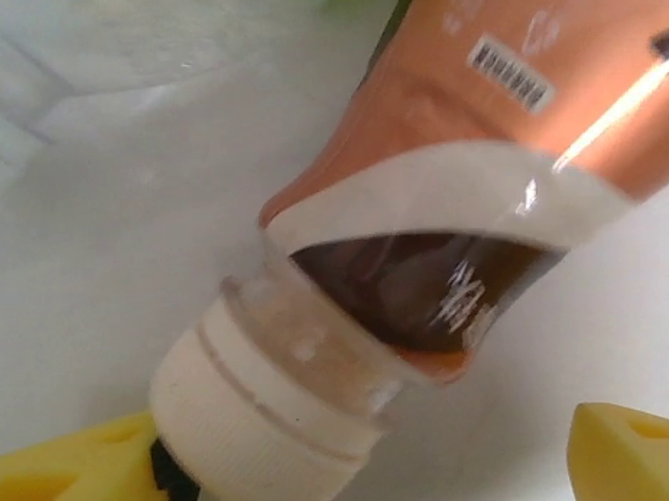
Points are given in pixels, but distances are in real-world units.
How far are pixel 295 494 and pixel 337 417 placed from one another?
0.038ft

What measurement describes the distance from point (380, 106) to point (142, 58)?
55 millimetres

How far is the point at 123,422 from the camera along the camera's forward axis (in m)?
0.09

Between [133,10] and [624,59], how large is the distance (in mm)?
85

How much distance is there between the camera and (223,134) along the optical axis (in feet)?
0.34

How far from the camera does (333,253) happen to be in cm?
7.0

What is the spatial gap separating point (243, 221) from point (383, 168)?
0.137ft

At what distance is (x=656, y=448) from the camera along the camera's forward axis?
72mm

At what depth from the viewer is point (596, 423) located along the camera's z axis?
0.269ft

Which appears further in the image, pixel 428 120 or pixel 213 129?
pixel 213 129

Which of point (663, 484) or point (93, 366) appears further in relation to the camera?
point (93, 366)

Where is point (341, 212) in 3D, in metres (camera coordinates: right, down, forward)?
(0.001, -0.005, 0.070)

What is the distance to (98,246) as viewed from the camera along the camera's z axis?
0.333 feet

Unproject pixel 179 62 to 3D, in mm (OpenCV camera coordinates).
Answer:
(-28, -34, 103)

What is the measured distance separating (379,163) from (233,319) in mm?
27

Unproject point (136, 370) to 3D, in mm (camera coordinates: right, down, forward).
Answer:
(-34, 21, 101)

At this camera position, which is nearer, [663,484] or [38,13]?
[663,484]

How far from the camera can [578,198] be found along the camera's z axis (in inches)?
2.53

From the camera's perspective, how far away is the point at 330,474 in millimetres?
75

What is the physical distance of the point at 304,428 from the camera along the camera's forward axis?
71 mm
